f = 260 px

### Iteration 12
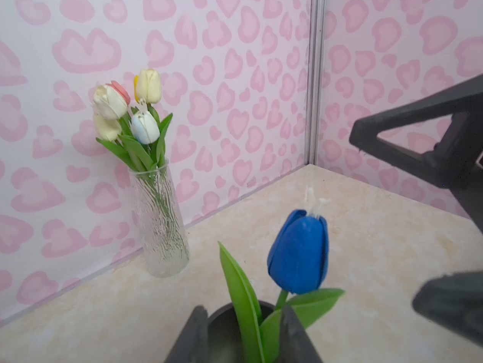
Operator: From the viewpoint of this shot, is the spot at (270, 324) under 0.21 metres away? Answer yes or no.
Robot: Yes

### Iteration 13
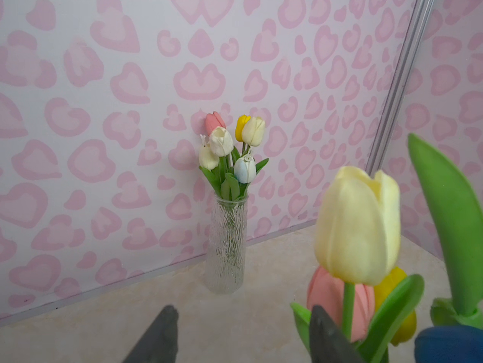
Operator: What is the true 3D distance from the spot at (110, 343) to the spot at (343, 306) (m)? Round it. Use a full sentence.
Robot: Between the spot at (110, 343) and the spot at (343, 306), the distance is 0.44 metres.
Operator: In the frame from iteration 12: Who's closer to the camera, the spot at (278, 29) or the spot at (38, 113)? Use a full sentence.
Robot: In the depth comparison of the spot at (278, 29) and the spot at (38, 113), the closer one is the spot at (38, 113).
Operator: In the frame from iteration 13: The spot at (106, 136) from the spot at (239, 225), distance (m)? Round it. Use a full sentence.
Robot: distance from the spot at (106, 136) to the spot at (239, 225) is roughly 0.28 metres
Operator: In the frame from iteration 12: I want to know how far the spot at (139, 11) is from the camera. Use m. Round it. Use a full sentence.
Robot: The spot at (139, 11) appears at a camera distance of 0.45 metres.
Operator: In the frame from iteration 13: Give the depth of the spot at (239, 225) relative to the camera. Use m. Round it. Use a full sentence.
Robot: The z-distance from the camera to the spot at (239, 225) is 0.49 metres.
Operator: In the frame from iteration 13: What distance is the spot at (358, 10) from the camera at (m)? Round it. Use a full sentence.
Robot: As far as I can tell, the spot at (358, 10) is 0.59 metres from the camera.
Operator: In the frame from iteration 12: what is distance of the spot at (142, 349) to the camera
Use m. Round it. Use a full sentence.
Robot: The image puts the spot at (142, 349) at a depth of 0.38 metres.
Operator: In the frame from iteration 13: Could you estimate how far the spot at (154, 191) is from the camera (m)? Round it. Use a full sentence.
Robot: Along the camera's viewing axis, the spot at (154, 191) is 0.51 metres out.
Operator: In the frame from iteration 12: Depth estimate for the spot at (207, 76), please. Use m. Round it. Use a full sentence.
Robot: The distance from the camera to the spot at (207, 76) is 0.57 metres.
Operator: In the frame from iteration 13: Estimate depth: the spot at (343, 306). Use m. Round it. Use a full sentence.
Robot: The spot at (343, 306) lies at roughly 0.13 metres from the camera.
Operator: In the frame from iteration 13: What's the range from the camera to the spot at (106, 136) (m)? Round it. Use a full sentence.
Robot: Seen from the camera, the spot at (106, 136) lies at a depth of 0.43 metres.
